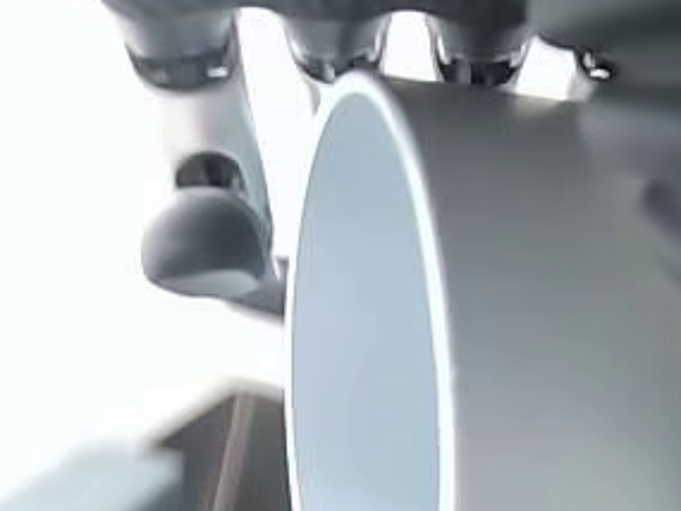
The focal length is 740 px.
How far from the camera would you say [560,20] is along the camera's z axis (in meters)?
0.060

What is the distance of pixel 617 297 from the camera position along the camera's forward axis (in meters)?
0.078

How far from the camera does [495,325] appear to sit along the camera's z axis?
3.01 inches

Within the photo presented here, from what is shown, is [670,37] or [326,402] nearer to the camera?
[670,37]

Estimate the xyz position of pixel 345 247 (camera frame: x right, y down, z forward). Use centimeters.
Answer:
(0.1, -0.1, 15.2)

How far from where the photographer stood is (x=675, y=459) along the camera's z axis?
0.247 feet

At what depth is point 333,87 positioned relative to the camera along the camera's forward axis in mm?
126

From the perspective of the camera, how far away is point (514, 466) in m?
0.073

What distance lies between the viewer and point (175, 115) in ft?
0.454

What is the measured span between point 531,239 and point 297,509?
91 millimetres

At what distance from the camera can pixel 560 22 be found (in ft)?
0.199

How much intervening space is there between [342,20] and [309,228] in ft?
0.183

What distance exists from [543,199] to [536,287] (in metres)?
0.011

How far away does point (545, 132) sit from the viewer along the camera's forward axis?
0.090 m

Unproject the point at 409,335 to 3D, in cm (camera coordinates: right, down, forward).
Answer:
(1.4, 1.7, 15.6)

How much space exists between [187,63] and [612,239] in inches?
3.12

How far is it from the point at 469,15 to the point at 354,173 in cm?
4.5

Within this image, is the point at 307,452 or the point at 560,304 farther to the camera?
the point at 307,452

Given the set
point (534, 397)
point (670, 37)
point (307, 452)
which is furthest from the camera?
point (307, 452)

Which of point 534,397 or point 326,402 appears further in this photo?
point 326,402

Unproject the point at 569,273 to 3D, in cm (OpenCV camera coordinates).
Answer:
(2.5, 0.2, 7.9)

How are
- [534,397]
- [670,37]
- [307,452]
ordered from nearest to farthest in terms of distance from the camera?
[670,37]
[534,397]
[307,452]
